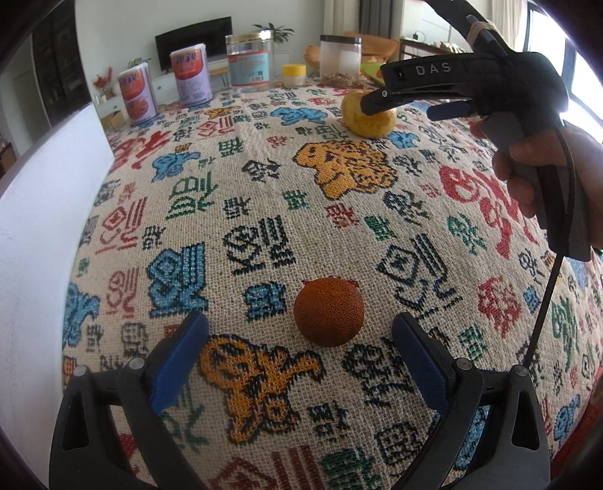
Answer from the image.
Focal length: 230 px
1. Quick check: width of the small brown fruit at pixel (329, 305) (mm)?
31 mm.
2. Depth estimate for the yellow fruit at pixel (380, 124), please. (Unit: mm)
210 mm.
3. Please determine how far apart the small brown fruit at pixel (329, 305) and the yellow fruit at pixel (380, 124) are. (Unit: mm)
207 mm.
